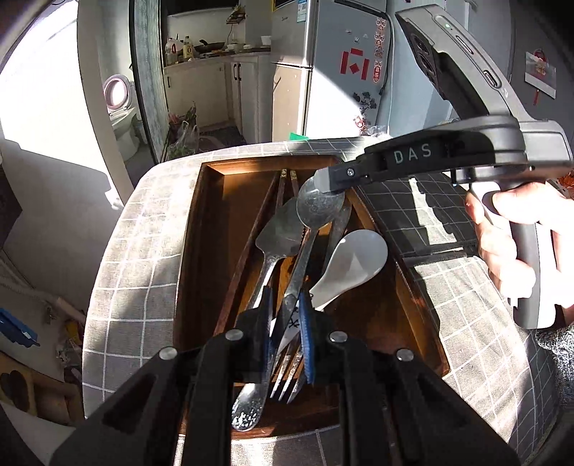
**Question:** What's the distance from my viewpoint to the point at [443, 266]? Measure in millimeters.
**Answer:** approx. 193 mm

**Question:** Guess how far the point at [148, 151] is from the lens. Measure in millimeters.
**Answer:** approx. 1573 mm

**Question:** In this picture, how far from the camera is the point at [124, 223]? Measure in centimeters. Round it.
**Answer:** approx. 22 cm

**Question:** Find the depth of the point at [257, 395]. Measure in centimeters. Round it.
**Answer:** approx. 10 cm

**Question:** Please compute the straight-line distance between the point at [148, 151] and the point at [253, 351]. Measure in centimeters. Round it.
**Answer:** approx. 208 cm

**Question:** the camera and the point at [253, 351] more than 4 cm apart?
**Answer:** yes

